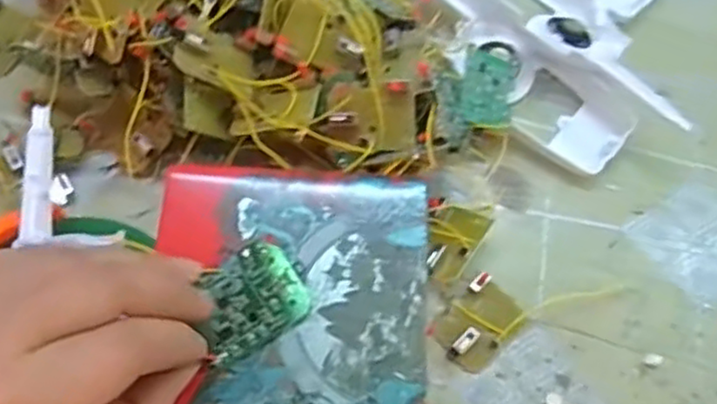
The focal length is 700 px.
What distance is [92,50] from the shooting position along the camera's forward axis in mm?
345

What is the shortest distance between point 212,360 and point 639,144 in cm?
27.4

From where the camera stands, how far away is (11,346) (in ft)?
0.62

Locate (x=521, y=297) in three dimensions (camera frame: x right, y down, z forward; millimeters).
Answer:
(85, 50, 365)

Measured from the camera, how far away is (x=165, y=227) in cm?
27.7

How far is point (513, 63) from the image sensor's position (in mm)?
404

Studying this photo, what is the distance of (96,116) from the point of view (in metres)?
0.39

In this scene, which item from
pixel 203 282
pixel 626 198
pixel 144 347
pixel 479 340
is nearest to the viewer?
pixel 144 347

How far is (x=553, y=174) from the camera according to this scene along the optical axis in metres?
0.39

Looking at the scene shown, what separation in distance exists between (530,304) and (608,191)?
81 millimetres

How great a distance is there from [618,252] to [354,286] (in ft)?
0.58

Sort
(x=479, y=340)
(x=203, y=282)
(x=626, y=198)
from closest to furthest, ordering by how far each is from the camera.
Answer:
(x=203, y=282), (x=479, y=340), (x=626, y=198)

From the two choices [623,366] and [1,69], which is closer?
[623,366]

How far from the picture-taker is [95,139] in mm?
384

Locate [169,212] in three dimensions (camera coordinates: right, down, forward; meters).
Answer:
(-0.075, 0.004, 0.278)

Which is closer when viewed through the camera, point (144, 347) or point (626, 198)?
point (144, 347)

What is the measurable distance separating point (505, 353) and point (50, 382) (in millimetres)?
230

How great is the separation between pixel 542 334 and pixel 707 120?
0.17 m

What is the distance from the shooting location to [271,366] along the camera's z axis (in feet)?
0.84

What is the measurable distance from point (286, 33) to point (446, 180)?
0.380ft

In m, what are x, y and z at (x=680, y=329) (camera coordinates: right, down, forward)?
(0.167, 0.066, 0.362)

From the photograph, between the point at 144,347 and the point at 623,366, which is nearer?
the point at 144,347

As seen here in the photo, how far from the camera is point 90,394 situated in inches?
7.76
